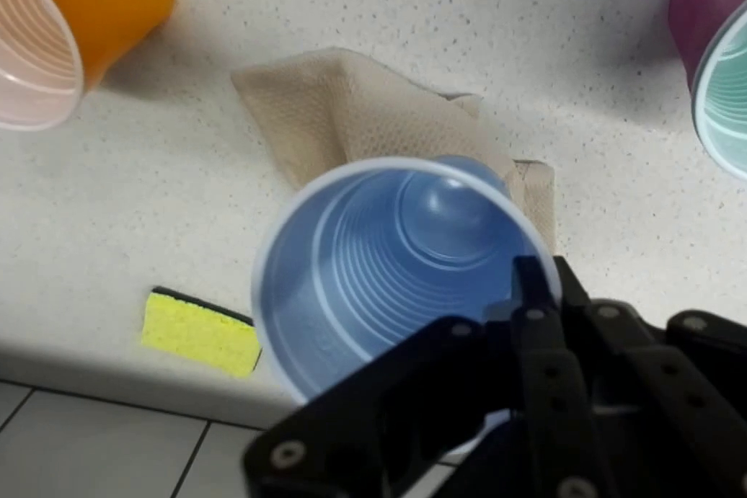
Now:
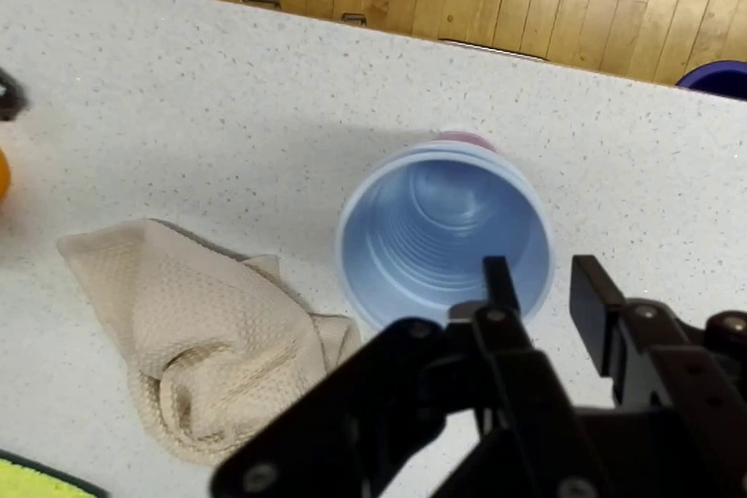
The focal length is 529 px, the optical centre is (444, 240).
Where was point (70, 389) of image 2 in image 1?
[234, 230]
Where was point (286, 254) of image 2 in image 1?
[491, 94]
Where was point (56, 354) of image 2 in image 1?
[221, 196]
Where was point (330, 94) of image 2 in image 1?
out of view
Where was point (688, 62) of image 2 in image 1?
out of view
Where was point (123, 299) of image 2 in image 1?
[304, 140]
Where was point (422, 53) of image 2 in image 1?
out of view
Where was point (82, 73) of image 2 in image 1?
out of view
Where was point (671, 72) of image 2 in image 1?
out of view
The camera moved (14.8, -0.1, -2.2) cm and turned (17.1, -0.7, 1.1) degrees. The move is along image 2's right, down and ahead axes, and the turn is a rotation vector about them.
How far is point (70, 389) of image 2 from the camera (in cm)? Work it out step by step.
Match in image 1: (234, 230)
Lens distortion: small
Corrected for the turn = (234, 230) rotated by (-17.1, 0.7, -1.1) degrees = (234, 396)
Shift in x = 234 - 70 = 164 px
Pixels from centre = 234 - 444 = -210 px
Depth = (focal length × move right - pixels from centre × move ahead) / shift = (529 × 14.8 - (-210) × (-2.2)) / 164 = (7829.2 - 462) / 164 = 7367.2 / 164 = 44.9 cm
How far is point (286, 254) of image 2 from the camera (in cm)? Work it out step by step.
Match in image 1: (491, 94)
Lens distortion: small
Corrected for the turn = (491, 94) rotated by (-17.1, 0.7, -1.1) degrees = (495, 254)
Shift in x = 495 - 286 = 209 px
Pixels from centre = 495 - 444 = 51 px
Depth = (focal length × move right - pixels from centre × move ahead) / shift = (529 × 14.8 - 51 × (-2.2)) / 209 = (7829.2 - (-112.2)) / 209 = 7941.4 / 209 = 38.0 cm
